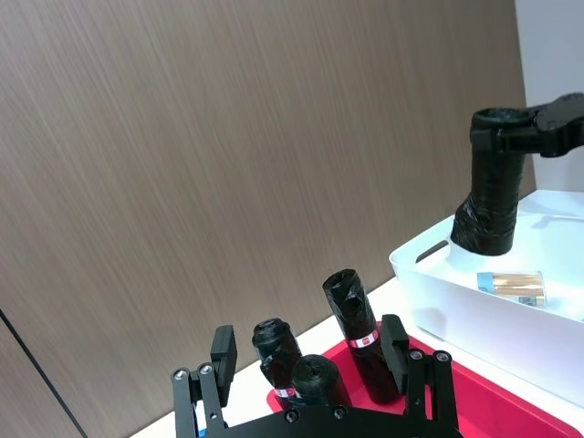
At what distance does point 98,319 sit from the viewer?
468 mm

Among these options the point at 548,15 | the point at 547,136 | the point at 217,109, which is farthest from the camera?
the point at 548,15

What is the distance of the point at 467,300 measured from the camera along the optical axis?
40.4 centimetres

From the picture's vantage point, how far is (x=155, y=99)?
467 mm

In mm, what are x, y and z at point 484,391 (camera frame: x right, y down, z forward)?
(177, 165, 331)

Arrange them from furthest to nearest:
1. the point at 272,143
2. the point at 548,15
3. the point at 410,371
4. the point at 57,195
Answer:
the point at 548,15 > the point at 272,143 > the point at 57,195 > the point at 410,371

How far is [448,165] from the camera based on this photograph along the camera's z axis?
2.319ft

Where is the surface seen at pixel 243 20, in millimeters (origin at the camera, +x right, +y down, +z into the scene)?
(-70, -273, 502)

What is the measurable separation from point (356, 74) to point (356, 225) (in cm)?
25.4

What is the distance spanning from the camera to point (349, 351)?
43.7 cm

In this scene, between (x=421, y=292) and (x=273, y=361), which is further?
(x=421, y=292)

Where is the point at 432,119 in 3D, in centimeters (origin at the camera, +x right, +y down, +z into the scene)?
(26.1, -17.9, 67.2)

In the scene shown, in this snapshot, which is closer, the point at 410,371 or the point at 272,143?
the point at 410,371

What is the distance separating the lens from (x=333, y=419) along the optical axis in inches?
4.66

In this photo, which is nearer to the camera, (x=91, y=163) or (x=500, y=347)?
(x=500, y=347)

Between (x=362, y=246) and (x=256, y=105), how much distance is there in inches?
11.99

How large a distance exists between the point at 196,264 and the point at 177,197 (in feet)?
0.327

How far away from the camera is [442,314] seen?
463 millimetres

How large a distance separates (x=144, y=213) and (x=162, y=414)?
0.976 feet

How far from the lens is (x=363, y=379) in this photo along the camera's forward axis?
41.5cm

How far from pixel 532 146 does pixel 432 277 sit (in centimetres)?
19.2

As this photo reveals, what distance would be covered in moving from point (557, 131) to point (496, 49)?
543 mm

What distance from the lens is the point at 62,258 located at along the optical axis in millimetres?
443
